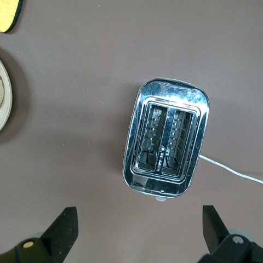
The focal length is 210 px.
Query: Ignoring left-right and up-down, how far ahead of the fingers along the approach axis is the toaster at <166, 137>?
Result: 0.27 m
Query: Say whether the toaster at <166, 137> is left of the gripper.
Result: no
